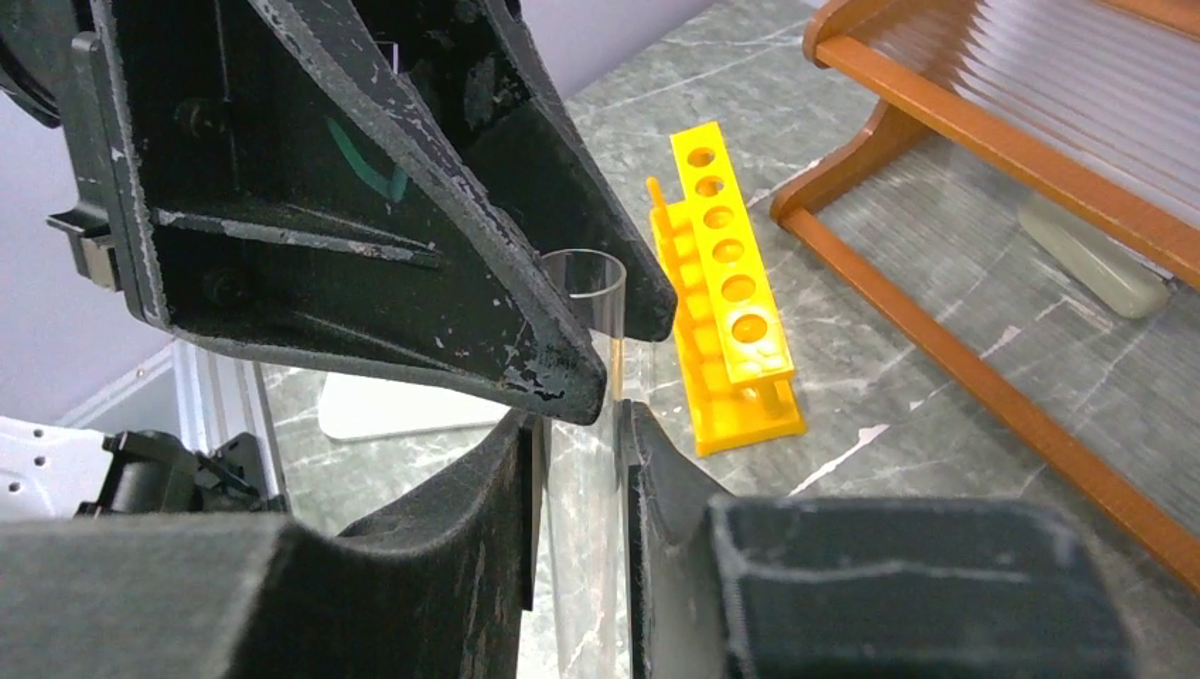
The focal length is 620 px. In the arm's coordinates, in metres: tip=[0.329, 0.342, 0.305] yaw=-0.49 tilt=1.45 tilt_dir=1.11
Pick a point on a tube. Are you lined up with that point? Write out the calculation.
Tube: at (585, 272)
Spot straight below the gripper: (587, 413)
Error right in the picture ≈ 0.010 m
Error up in the picture ≈ 0.017 m
Picture right, in the arm's axes = (cos(yaw), sin(yaw)) = (cos(-0.49), sin(-0.49)) = (0.882, -0.471)
Picture up, in the arm's axes = (-sin(yaw), cos(yaw)) = (0.471, 0.882)
Move = error right × picture right + error up × picture up = 0.010 × (0.882, -0.471) + 0.017 × (0.471, 0.882) = (0.017, 0.010) m
New position = tip + move = (0.329, 0.342) + (0.017, 0.010) = (0.346, 0.352) m
Length of the move = √(0.017² + 0.010²) = 0.01972 m
Lined up (within 0.02 m)? 0.01972 < 0.02, so yes
